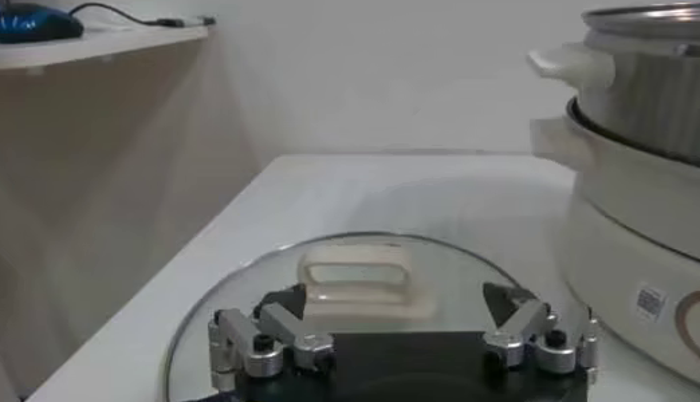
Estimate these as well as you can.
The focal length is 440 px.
Taking the shiny steel steamer @ (691,111) as the closer one, how much farther is the point at (330,225)? Use centimeters. Answer: Just about 29.0 centimeters.
Less than 50 centimeters between the lens and the point at (115,22)? Return a boolean. Answer: false
What's the range from the camera to the point at (525,105)? Use centimeters. Answer: Roughly 64.2 centimeters from the viewpoint.
In this picture, how far from the camera is the point at (59,354)? Use centimeters. Answer: Around 110.7 centimeters.
Give the depth of the point at (644,249) relative to the camera. Use centimeters. Answer: Roughly 26.9 centimeters.
